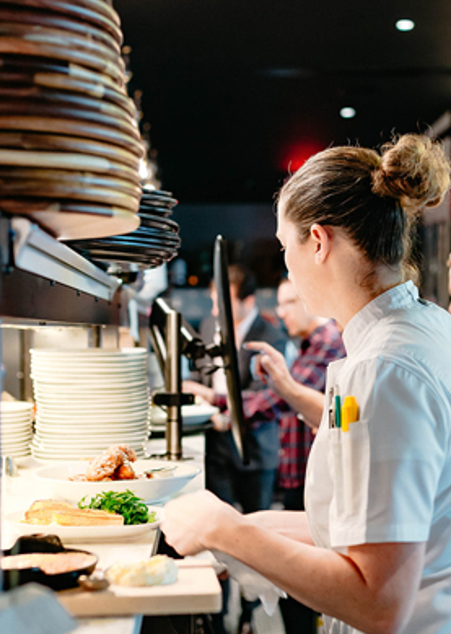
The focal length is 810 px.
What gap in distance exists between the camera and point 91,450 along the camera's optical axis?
212cm

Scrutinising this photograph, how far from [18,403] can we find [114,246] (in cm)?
68

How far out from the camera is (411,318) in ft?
3.84

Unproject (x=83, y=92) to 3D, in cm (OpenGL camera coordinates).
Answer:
(-16, 26, -98)

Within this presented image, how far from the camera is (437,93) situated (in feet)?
18.8

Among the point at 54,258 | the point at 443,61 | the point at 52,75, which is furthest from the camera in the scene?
the point at 443,61

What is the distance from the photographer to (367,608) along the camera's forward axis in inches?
39.9

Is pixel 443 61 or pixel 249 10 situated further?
pixel 443 61

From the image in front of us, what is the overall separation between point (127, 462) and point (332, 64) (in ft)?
12.8

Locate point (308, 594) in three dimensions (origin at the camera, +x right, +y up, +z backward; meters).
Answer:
(0.11, -0.37, -1.04)

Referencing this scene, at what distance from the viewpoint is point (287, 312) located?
4.22 metres

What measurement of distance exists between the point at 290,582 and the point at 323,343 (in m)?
2.51

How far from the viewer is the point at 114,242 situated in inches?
75.1

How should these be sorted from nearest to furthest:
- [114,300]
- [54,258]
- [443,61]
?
[54,258] → [114,300] → [443,61]

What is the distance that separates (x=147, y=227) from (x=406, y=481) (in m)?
1.14

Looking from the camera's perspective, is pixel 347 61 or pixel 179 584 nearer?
pixel 179 584

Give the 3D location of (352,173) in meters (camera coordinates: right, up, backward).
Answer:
(0.20, 0.22, -1.27)

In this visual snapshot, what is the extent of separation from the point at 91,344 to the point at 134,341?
1265mm

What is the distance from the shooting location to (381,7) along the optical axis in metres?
4.14

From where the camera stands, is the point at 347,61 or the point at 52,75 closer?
the point at 52,75

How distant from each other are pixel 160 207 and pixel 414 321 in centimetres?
100

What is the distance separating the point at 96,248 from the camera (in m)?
1.92

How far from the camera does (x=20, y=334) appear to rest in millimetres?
3190
